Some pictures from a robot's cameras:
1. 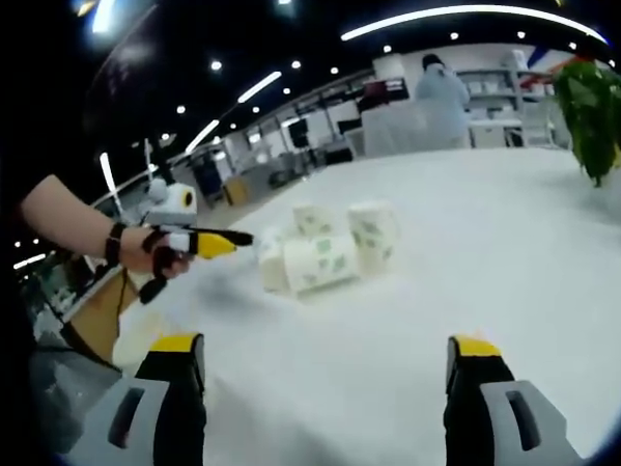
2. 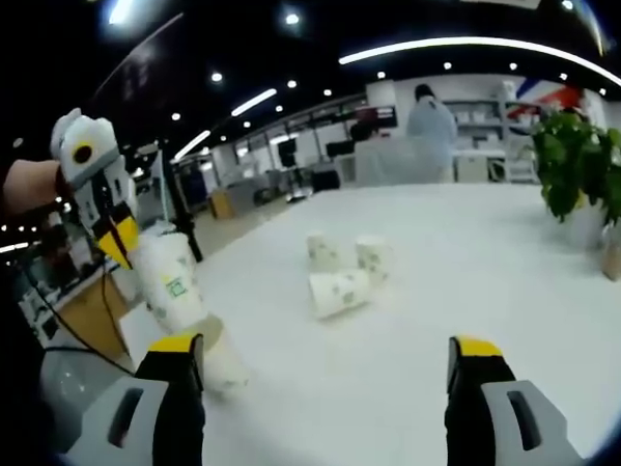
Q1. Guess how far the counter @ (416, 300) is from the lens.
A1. 0.29 metres

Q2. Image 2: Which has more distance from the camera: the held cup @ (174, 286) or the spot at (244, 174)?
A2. The spot at (244, 174)

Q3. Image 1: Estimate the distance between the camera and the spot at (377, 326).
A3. 0.19 metres

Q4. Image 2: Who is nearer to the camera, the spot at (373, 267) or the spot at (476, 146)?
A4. The spot at (373, 267)

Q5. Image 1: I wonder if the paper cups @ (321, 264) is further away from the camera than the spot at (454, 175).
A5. Nope

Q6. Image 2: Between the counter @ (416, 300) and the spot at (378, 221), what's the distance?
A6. 0.37 metres

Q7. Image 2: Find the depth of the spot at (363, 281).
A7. 0.30 metres

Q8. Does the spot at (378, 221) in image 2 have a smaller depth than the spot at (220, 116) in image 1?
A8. Yep

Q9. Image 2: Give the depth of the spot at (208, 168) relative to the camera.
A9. 5.28 metres

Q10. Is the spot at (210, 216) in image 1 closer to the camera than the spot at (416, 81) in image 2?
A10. Nope

